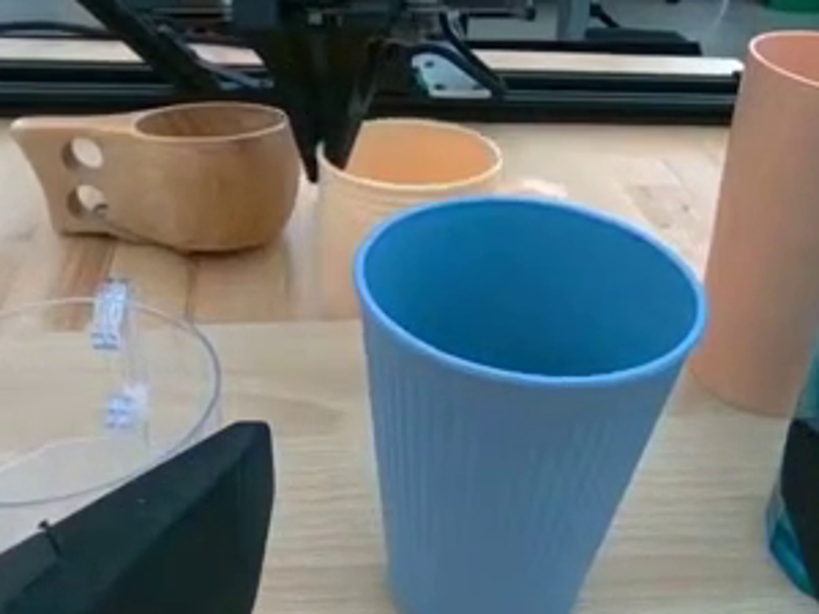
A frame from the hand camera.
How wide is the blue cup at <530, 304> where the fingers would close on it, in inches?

I'd say 2.6 in.

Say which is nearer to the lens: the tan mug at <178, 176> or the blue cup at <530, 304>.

The closer one is the blue cup.

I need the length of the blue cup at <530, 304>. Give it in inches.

It's about 4.7 in long.

